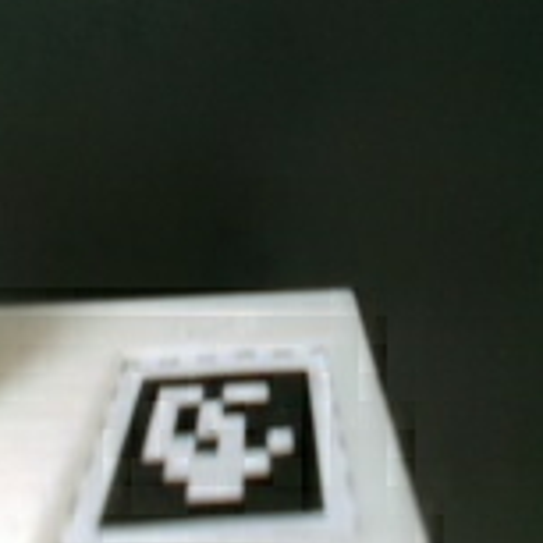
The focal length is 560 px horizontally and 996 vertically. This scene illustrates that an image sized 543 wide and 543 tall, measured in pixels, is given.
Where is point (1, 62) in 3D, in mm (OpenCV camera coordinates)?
(-58, -25, 122)

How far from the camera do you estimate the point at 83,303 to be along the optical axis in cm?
13.1

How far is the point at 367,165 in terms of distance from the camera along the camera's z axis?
0.422 feet

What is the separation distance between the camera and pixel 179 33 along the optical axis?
122 mm

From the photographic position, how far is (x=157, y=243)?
12.9 cm

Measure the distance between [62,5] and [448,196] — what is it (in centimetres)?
8.9

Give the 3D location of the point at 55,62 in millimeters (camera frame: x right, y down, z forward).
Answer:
(-47, -25, 122)

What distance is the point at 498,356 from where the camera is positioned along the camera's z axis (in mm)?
138

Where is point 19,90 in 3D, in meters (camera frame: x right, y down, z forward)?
(-0.054, -0.022, 0.123)

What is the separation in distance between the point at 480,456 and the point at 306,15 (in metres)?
0.08

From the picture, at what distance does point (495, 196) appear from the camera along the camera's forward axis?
5.16 inches

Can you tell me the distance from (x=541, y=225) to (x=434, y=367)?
3.1 cm

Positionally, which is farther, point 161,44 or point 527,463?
point 527,463

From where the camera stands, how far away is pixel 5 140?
124 millimetres

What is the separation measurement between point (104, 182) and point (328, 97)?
2.02 inches

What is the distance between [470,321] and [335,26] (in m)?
0.05

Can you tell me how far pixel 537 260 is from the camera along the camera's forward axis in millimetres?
134

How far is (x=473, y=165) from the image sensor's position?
0.13m

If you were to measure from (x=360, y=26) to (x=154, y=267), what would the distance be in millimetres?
56
